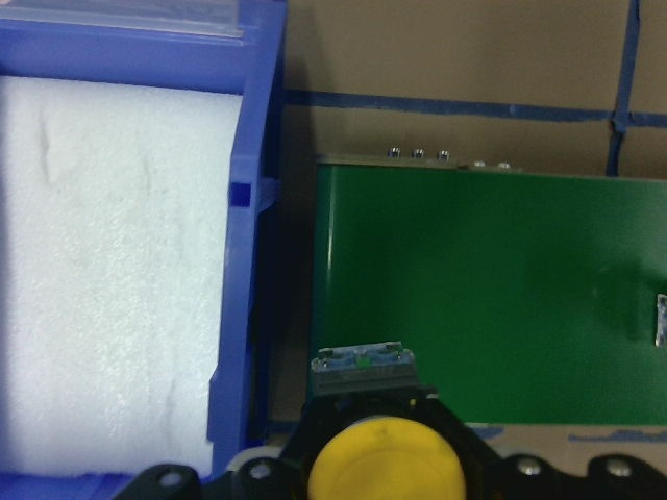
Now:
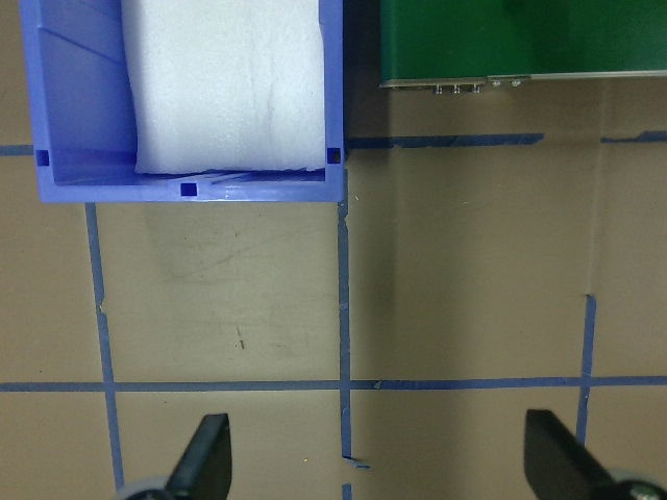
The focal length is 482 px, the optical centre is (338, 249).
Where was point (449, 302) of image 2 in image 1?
out of view
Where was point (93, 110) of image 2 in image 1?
out of view
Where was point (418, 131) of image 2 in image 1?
hidden
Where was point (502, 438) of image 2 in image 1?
out of view
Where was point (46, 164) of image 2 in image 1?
out of view
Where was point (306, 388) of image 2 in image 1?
out of view
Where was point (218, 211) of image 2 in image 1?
out of view
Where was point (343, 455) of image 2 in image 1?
out of view
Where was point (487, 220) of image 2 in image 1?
out of view
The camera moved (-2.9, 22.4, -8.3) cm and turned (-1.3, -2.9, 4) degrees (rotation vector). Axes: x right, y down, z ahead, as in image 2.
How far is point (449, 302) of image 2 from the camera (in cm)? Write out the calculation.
Match in image 1: out of view, so can't triangulate
Depth by eye: about 46.5 cm
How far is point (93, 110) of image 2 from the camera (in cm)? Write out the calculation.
Match in image 1: out of view, so can't triangulate
Depth by eye: about 36.1 cm
